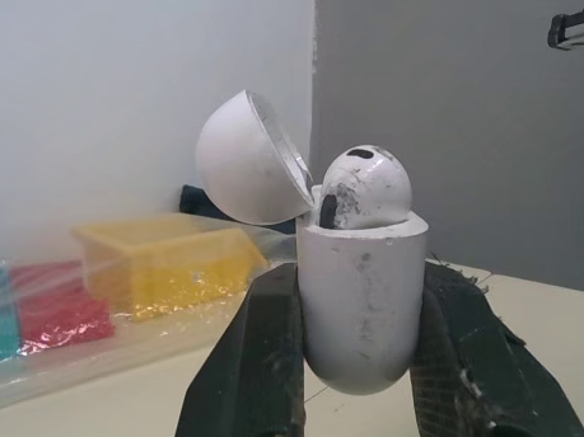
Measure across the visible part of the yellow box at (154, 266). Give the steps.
Real size ≈ 19.2 cm
Endpoints: (86, 275), (260, 253)
Size in pixels = √((260 - 86)² + (275 - 253)²) = 175 px
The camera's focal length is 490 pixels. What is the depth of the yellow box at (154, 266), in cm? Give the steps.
Depth = focal length · real size / size in pixels = 490 · 19.2 / 175 = 53.8 cm
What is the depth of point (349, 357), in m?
0.08
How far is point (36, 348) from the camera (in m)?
0.38
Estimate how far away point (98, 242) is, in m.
0.55
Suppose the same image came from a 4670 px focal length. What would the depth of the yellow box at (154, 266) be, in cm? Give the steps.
Depth = focal length · real size / size in pixels = 4670 · 19.2 / 175 = 512.4 cm
